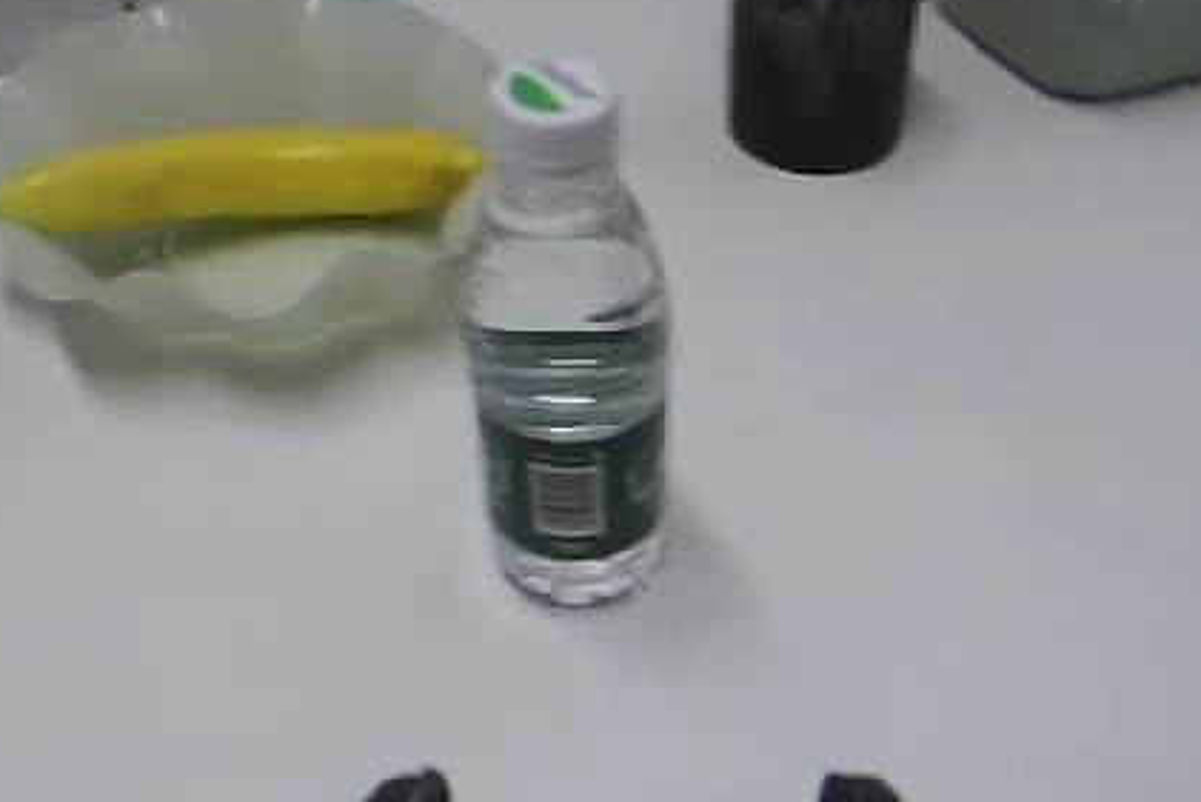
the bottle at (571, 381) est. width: 0.06 metres
